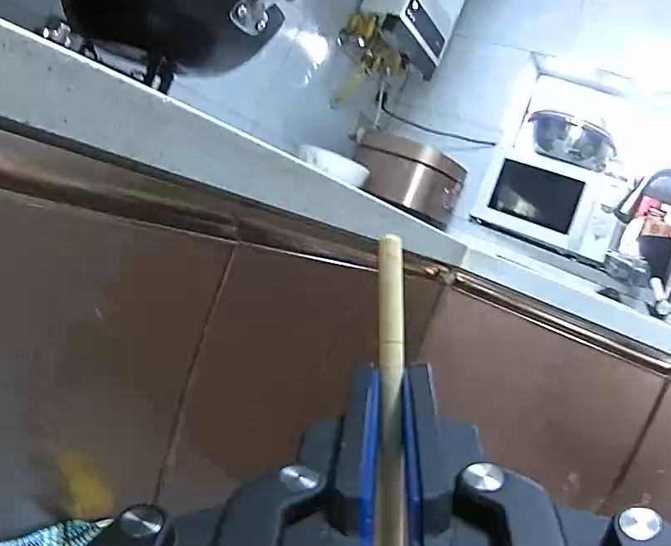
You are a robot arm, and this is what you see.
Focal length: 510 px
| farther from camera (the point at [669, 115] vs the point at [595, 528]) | the point at [669, 115] |
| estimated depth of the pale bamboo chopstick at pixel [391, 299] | 13 centimetres |
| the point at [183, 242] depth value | 37 centimetres |
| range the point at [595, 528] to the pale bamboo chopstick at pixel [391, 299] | 8 centimetres |
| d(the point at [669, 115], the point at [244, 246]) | 143 centimetres |
